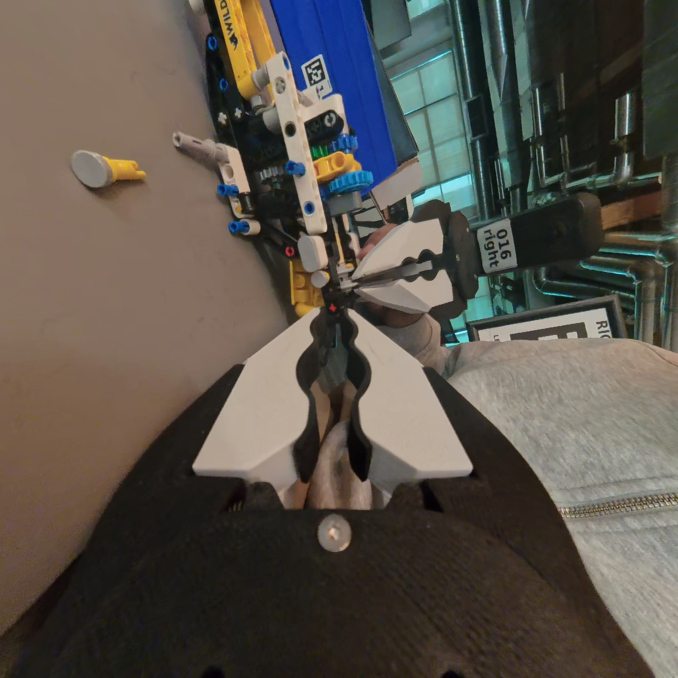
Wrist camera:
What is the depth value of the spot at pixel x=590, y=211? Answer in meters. The spot at pixel x=590, y=211 sits about 0.186 m away.
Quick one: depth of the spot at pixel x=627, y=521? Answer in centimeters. Close to 15.7 cm.
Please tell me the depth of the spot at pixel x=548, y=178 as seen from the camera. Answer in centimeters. The depth is 361.1 cm.
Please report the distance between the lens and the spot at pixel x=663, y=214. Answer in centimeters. 203.4 cm, roughly.
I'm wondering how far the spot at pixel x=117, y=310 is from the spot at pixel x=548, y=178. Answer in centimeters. My estimate is 490.1 cm.
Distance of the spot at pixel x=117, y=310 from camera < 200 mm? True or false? true
